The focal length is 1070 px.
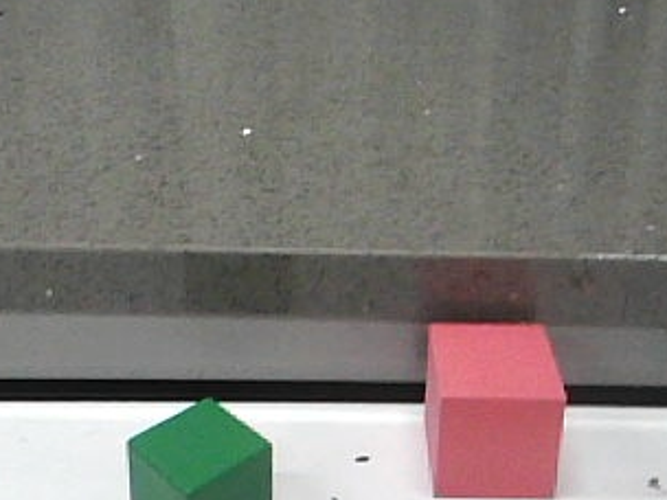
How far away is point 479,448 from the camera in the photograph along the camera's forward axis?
20.54 inches

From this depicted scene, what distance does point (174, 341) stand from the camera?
23.01 inches

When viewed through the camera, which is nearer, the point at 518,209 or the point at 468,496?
the point at 468,496

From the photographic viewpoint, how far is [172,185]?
614 mm

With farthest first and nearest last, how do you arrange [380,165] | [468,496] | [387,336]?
[380,165] > [387,336] > [468,496]

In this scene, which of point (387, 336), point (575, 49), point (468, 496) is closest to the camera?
point (468, 496)

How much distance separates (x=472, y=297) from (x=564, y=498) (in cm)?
10.7

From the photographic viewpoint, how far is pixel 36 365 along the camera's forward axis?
594 mm

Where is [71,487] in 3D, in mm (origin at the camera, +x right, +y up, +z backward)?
(-128, -115, -538)

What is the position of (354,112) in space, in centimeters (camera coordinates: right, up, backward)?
(1.4, 9.2, -71.4)

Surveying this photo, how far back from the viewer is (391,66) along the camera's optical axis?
790 mm

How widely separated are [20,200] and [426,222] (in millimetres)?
224

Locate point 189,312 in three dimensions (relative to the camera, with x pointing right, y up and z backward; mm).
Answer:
(-76, -33, -574)

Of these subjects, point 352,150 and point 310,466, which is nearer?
point 310,466

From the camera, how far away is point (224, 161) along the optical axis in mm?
644

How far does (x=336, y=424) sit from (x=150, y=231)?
143 millimetres

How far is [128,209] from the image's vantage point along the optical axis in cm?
59.0

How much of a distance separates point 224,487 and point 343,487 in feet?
0.264

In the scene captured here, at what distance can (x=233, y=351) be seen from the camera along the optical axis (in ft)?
1.931

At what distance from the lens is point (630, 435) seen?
582mm

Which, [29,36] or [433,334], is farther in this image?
[29,36]
